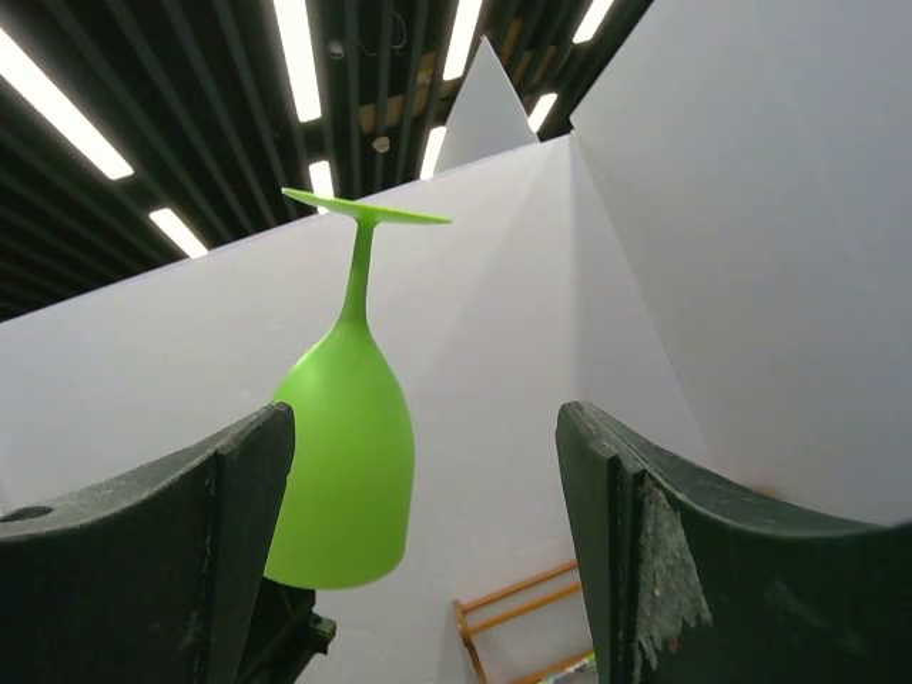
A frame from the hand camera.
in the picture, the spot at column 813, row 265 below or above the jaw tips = Above.
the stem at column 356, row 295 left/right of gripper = Left.
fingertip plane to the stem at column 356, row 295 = 3.9 in.
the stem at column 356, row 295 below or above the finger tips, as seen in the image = Above.
